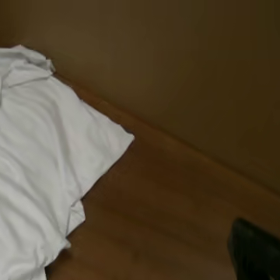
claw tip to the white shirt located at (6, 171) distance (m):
0.316
